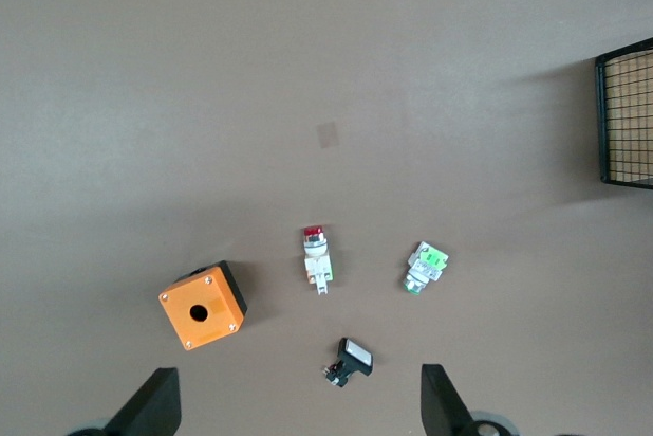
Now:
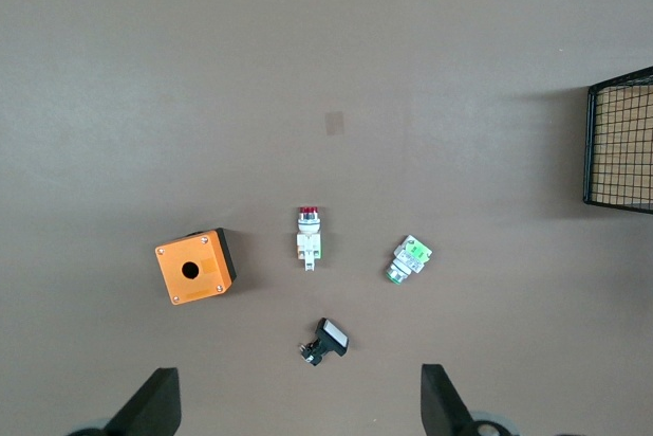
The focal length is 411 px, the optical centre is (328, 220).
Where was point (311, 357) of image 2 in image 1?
[336, 379]
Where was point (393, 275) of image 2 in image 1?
[410, 286]
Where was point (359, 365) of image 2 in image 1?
[387, 380]
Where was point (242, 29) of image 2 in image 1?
[215, 47]
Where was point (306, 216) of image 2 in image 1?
[312, 238]
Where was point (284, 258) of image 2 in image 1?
[295, 282]
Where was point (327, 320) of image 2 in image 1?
[347, 339]
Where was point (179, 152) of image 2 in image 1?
[168, 188]
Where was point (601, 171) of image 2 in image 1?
[619, 148]
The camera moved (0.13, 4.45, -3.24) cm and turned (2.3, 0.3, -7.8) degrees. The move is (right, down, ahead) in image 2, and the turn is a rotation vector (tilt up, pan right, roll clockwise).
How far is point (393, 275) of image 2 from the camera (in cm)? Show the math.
In image 1: (410, 286)
Lens distortion: small
Corrected for the turn = (410, 286) rotated by (-2.3, -0.3, 7.8) degrees = (397, 313)
Disparity in y = 313 - 275 = 38 px
Pixels from centre = 313 - 220 = 93 px
Depth = (focal length · move down - pixels from centre · move ahead) / disparity = (411 · 4.45 - 93 · (-3.24)) / 38 = (1828.95 - (-301.32)) / 38 = 2130.27 / 38 = 56.1 cm
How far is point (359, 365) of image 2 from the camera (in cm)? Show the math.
In image 1: (387, 380)
Lens distortion: small
Corrected for the turn = (387, 380) rotated by (-2.3, -0.3, 7.8) degrees = (362, 406)
Disparity in y = 406 - 365 = 41 px
Pixels from centre = 406 - 220 = 186 px
Depth = (focal length · move down - pixels from centre · move ahead) / disparity = (411 · 4.45 - 186 · (-3.24)) / 41 = (1828.95 - (-602.64)) / 41 = 2431.59 / 41 = 59.3 cm
